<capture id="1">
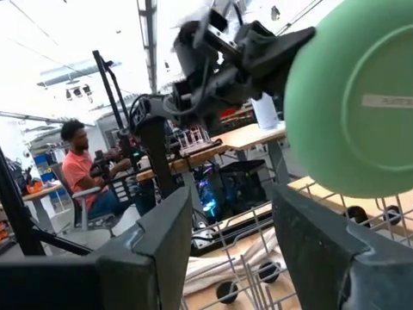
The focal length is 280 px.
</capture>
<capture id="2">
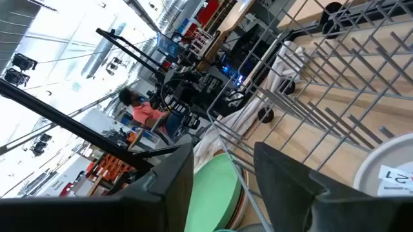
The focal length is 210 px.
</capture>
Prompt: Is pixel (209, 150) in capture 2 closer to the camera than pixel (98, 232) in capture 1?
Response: yes

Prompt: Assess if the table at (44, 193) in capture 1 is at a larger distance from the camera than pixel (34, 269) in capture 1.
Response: yes

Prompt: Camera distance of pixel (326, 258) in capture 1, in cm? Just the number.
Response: 6.7

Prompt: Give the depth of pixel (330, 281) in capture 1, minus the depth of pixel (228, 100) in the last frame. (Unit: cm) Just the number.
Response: -74.3

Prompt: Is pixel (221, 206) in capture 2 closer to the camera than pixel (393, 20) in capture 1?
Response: no

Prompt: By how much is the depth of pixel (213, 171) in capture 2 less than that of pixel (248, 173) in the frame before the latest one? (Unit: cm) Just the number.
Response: 257.5

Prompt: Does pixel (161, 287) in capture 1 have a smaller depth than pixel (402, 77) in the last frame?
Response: yes

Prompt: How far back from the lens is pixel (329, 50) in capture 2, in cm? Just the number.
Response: 50.3

